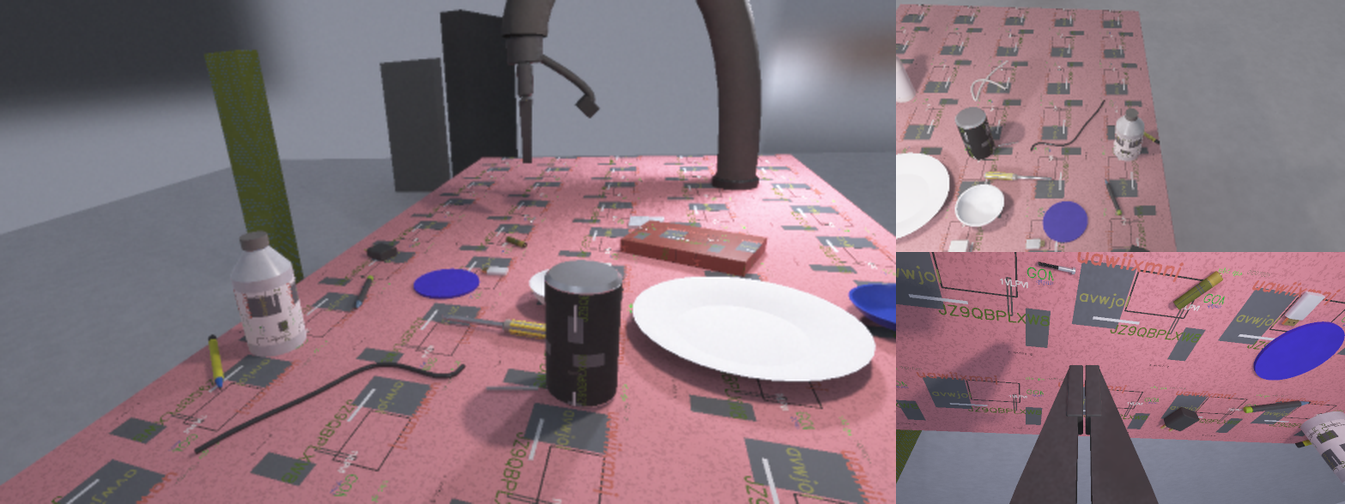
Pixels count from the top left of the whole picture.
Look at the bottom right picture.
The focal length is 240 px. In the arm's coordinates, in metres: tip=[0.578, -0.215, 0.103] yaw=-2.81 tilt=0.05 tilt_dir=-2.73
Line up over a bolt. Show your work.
Bolt: pixel (1058, 267)
Spot straight below the gripper: (1078, 273)
Offset right in the image ≈ -0.016 m
Offset up in the image ≈ 0.008 m
Image right, in the arm's axes = (cos(yaw), sin(yaw)) = (cos(-2.81), sin(-2.81)) = (-0.946, -0.326)
Image up, in the arm's axes = (-sin(yaw), cos(yaw)) = (0.326, -0.946)
Move = offset right × image right + offset up × image up = -0.016 × (-0.946, -0.326) + 0.008 × (0.326, -0.946) = (0.018, -0.002) m
Target = tip + move = (0.578, -0.215) + (0.018, -0.002) = (0.596, -0.217) m
Length of the move = √(0.018² + (-0.002)²) = 0.018 m
Lined up to begin with (within 0.02 m)? 0.018 < 0.02, so yes
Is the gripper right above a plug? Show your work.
Plug: pixel (1302, 307)
Spot straight below the gripper: (1078, 273)
Offset right in the image ≈ 0.228 m
Offset up in the image ≈ -0.036 m
Image right, in the arm's axes = (cos(yaw), sin(yaw)) = (cos(-2.81), sin(-2.81)) = (-0.946, -0.326)
Image up, in the arm's axes = (-sin(yaw), cos(yaw)) = (0.326, -0.946)
Move = offset right × image right + offset up × image up = 0.228 × (-0.946, -0.326) + (-0.036) × (0.326, -0.946) = (-0.227, -0.040) m
Target = tip + move = (0.578, -0.215) + (-0.227, -0.040) = (0.351, -0.255) m
Length of the move = √((-0.227)² + (-0.040)²) = 0.230 m
Lined up (within 0.02 m)? 0.230 ≥ 0.02, so no
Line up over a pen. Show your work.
Pen: pixel (1275, 406)
Spot straight below the gripper: (1078, 273)
Offset right in the image ≈ 0.305 m
Offset up in the image ≈ -0.217 m
Image right, in the arm's axes = (cos(yaw), sin(yaw)) = (cos(-2.81), sin(-2.81)) = (-0.946, -0.326)
Image up, in the arm's axes = (-sin(yaw), cos(yaw)) = (0.326, -0.946)
Move = offset right × image right + offset up × image up = 0.305 × (-0.946, -0.326) + (-0.217) × (0.326, -0.946) = (-0.359, 0.106) m
Target = tip + move = (0.578, -0.215) + (-0.359, 0.106) = (0.219, -0.109) m
Length of the move = √((-0.359)² + 0.106²) = 0.374 m
Lined up to begin with (within 0.02 m)? 0.374 ≥ 0.02, so no
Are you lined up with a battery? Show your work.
Battery: pixel (1198, 289)
Spot straight below the gripper: (1078, 273)
Offset right in the image ≈ 0.110 m
Offset up in the image ≈ -0.012 m
Image right, in the arm's axes = (cos(yaw), sin(yaw)) = (cos(-2.81), sin(-2.81)) = (-0.946, -0.326)
Image up, in the arm's axes = (-sin(yaw), cos(yaw)) = (0.326, -0.946)
Move = offset right × image right + offset up × image up = 0.110 × (-0.946, -0.326) + (-0.012) × (0.326, -0.946) = (-0.108, -0.025) m
Target = tip + move = (0.578, -0.215) + (-0.108, -0.025) = (0.470, -0.240) m
Length of the move = √((-0.108)² + (-0.025)²) = 0.111 m
Lined up (within 0.02 m)? 0.111 ≥ 0.02, so no
